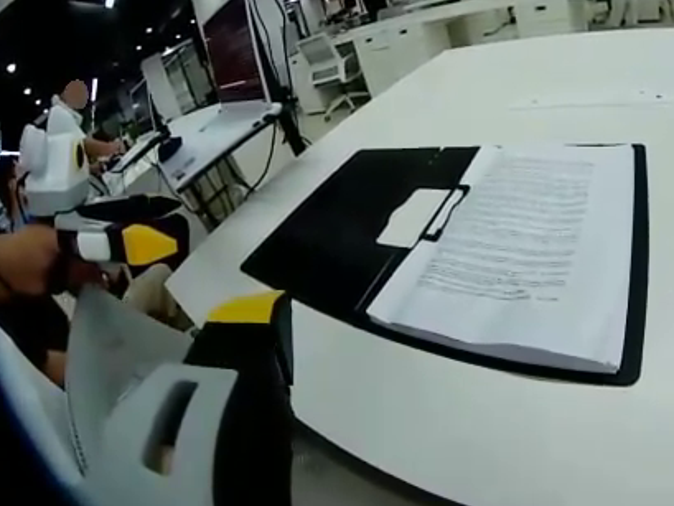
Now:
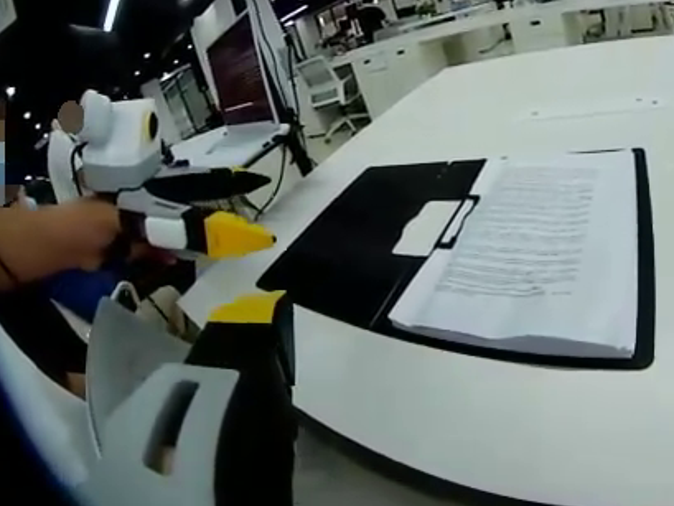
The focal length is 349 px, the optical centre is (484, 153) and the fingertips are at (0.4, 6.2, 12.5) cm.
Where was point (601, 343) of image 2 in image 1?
[585, 356]
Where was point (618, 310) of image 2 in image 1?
[606, 320]
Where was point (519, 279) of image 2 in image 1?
[505, 280]
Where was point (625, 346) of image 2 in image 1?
[610, 361]
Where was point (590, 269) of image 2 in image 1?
[581, 273]
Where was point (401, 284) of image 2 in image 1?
[382, 276]
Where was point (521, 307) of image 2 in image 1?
[504, 311]
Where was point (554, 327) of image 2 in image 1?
[537, 335]
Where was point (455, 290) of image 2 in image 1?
[437, 288]
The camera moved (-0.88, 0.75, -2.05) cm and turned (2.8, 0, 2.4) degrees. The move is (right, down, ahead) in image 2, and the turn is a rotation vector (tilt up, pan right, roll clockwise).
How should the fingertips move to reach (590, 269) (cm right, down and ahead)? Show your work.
Match in image 1: (581, 273)
Lens distortion: small
With the camera's turn undone = (581, 273) rotated by (-2.8, 0, -2.4) degrees = (588, 288)
Shift in y = 288 − 269 = 19 px
Pixels from centre = 288 − 153 = 135 px
Depth = (focal length × move down − pixels from centre × move ahead) / shift = (349 × 0.75 − 135 × (-2.05)) / 19 = (261.75 − (-276.75)) / 19 = 538.5 / 19 = 28.3 cm
Right of the camera ≈ 9.3 cm
Down from the camera ≈ 10.2 cm
Offset = (right, down, depth) − fingertips = (9.3, 10.2, 28.3) − (0.4, 6.2, 12.5) = (8.9, 4.0, 15.8) cm
Between the fingers? no
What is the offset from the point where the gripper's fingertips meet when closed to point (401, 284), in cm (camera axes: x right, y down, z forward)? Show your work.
Match in image 1: (382, 276)
Lens distortion: small
With the camera's turn undone = (382, 276) rotated by (-2.8, 0, -2.4) degrees = (386, 300)
Shift in y = 300 − 284 = 16 px
Pixels from centre = 300 − 153 = 147 px
Depth = (focal length × move down − pixels from centre × move ahead) / shift = (349 × 0.75 − 147 × (-2.05)) / 16 = (261.75 − (-301.35)) / 16 = 563.1 / 16 = 35.2 cm
Right of the camera ≈ -9.1 cm
Down from the camera ≈ 14.2 cm
Offset = (right, down, depth) − fingertips = (-9.1, 14.2, 35.2) − (0.4, 6.2, 12.5) = (-9.5, 8.0, 22.7) cm
Between the fingers? no
